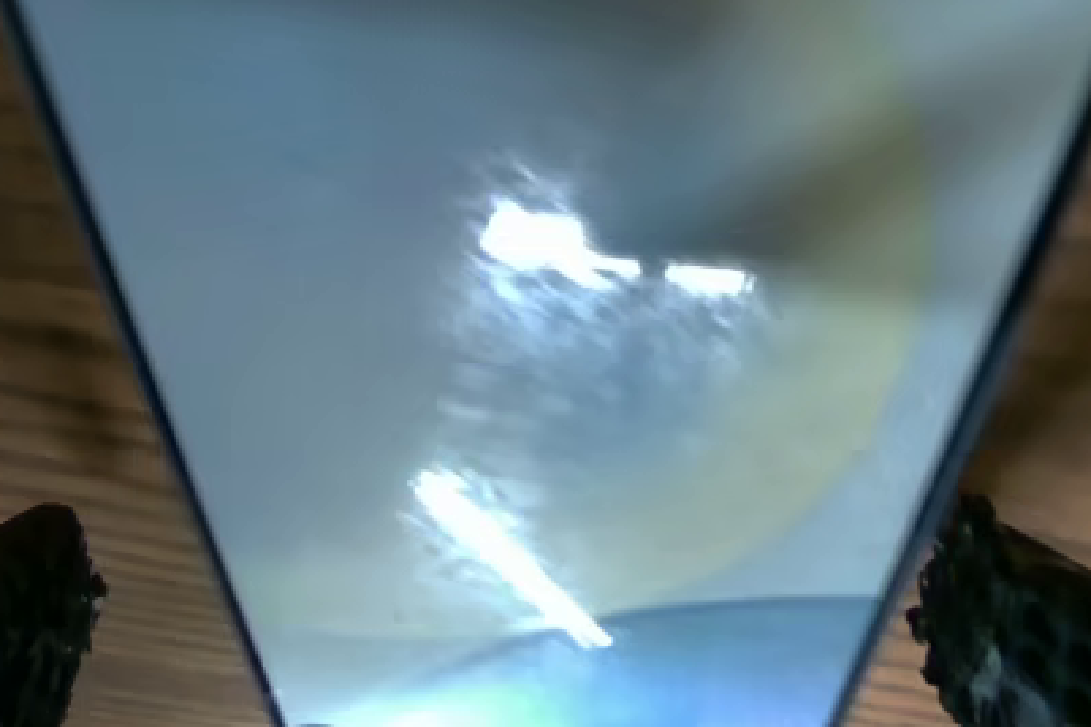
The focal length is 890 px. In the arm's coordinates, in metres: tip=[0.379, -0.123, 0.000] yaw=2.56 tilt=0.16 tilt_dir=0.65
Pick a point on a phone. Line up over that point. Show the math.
Phone: at (573, 63)
Where the gripper would land: (516, 558)
Offset right in the image ≈ 0.004 m
Offset up in the image ≈ 0.058 m
Image right, in the arm's axes = (cos(yaw), sin(yaw)) = (cos(2.56), sin(2.56)) = (-0.836, 0.549)
Image up, in the arm's axes = (-sin(yaw), cos(yaw)) = (-0.549, -0.836)
Move = offset right × image right + offset up × image up = 0.004 × (-0.836, 0.549) + 0.058 × (-0.549, -0.836) = (-0.035, -0.046) m
New position = tip + move = (0.379, -0.123) + (-0.035, -0.046) = (0.344, -0.169) m
Length of the move = √((-0.035)² + (-0.046)²) = 0.058 m
Lined up before the move (within 0.02 m)? 0.058 ≥ 0.02, so no
